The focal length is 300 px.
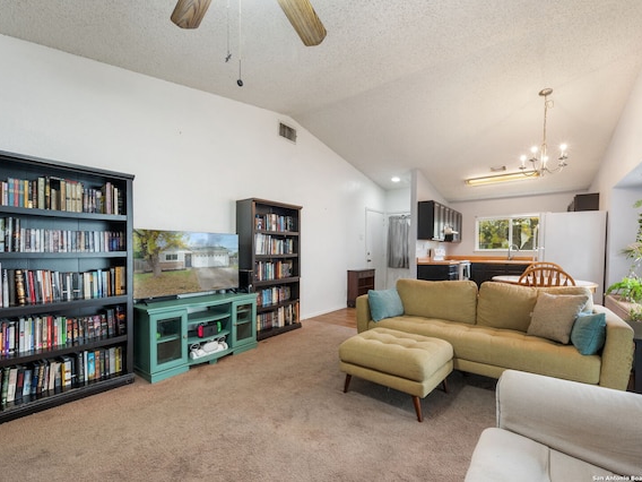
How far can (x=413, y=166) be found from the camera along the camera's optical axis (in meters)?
5.42

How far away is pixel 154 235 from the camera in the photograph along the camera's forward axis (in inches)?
115

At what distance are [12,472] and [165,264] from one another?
1700 mm

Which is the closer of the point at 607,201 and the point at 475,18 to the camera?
the point at 475,18

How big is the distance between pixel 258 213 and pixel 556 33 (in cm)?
355

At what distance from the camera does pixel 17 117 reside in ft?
7.71

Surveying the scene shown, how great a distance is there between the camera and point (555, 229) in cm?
467

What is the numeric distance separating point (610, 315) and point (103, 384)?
12.9 ft

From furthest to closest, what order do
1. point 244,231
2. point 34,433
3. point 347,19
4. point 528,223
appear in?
point 528,223 > point 244,231 > point 347,19 > point 34,433

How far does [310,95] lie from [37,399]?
12.3ft

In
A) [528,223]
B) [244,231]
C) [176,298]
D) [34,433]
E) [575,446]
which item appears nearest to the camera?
[575,446]

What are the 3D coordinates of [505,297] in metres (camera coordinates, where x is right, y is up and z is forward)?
(1.67, -0.51, 2.68)

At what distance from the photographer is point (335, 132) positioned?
471cm

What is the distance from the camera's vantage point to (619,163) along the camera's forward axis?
3.66 metres

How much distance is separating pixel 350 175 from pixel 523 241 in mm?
3830

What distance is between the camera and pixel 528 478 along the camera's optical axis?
0.94 metres

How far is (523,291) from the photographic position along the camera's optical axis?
104 inches

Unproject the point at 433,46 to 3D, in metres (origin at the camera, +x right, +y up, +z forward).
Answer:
(1.03, 1.77, 2.73)

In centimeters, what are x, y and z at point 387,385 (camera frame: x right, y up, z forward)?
(47, -102, 211)

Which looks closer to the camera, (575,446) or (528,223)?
(575,446)

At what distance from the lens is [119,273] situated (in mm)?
2631

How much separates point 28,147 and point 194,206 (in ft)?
4.54

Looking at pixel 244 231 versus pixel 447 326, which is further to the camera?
pixel 244 231
